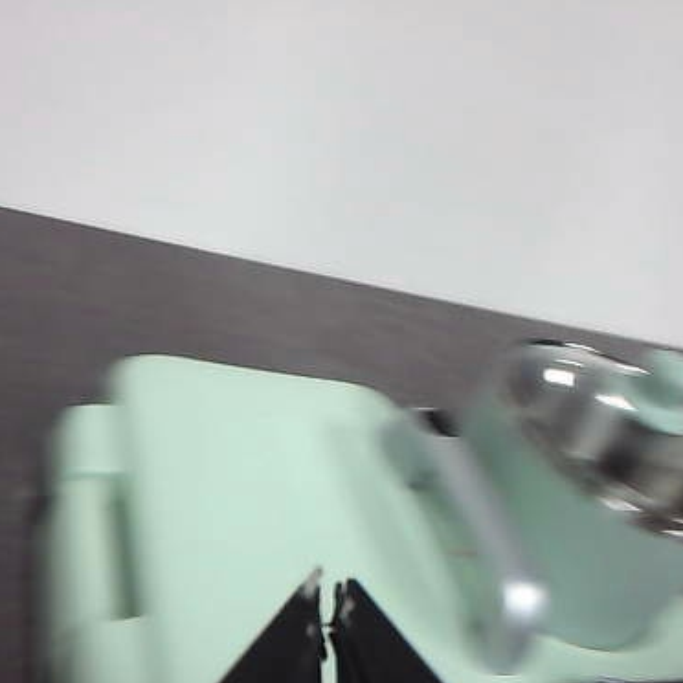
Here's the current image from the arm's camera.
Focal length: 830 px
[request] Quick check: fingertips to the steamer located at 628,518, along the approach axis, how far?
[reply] 0.24 meters from the fingertips.
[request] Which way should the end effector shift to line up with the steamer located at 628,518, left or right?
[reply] I'm going with right.
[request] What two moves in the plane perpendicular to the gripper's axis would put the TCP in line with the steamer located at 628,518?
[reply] Shift 0.14 meters right and 0.11 meters down.
